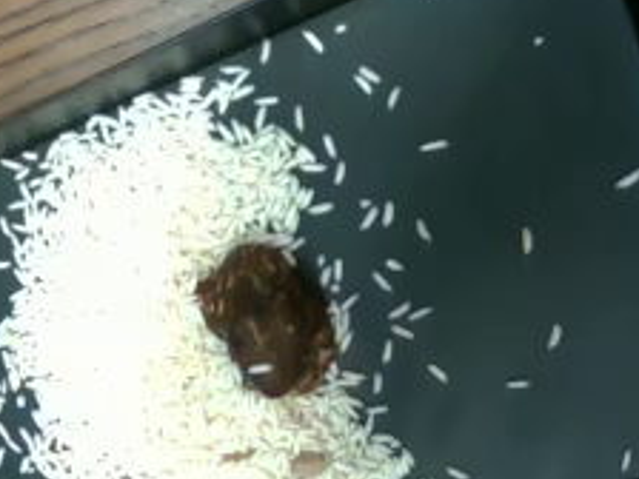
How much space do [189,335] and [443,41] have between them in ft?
0.334

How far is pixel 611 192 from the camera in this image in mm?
251

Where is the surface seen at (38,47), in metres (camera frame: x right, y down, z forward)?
(-0.077, -0.053, 0.247)

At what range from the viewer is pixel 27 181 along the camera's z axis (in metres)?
0.252

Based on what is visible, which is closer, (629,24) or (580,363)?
(629,24)

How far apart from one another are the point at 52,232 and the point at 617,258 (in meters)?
0.148

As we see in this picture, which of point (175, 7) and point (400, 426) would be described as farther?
point (400, 426)

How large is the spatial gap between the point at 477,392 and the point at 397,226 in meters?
0.051

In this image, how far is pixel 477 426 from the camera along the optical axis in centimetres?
26.7

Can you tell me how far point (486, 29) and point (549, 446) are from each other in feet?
0.370

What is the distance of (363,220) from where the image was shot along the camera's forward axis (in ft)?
0.832

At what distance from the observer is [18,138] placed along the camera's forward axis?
249 millimetres

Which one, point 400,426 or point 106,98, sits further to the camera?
point 400,426

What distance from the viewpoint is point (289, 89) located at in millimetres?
245

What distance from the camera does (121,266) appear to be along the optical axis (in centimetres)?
25.7

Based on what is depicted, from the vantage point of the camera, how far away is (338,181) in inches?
9.87

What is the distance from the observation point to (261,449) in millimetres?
268

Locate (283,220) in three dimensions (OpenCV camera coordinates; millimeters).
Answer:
(-10, -5, 254)

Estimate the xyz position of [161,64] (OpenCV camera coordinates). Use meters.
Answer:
(-0.042, -0.046, 0.243)

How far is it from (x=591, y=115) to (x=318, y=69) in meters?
0.067

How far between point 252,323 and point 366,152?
0.053 metres
